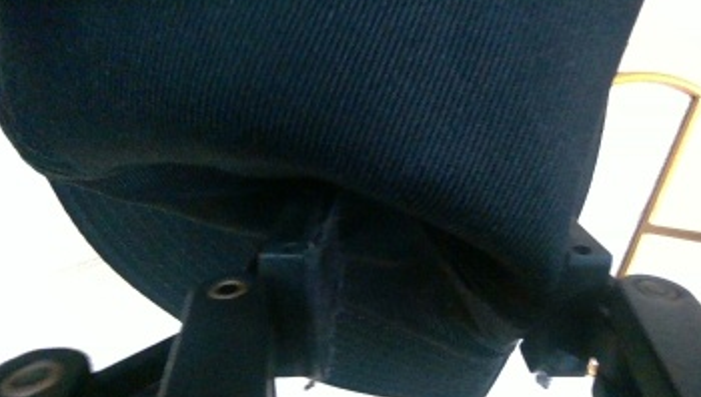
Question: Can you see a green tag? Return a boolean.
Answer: False

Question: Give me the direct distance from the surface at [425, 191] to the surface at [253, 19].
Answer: Approximately 3.7 cm

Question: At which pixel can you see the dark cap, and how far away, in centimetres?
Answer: [333, 113], 6.6 cm

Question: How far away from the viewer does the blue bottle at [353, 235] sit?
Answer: I can't spot any blue bottle.

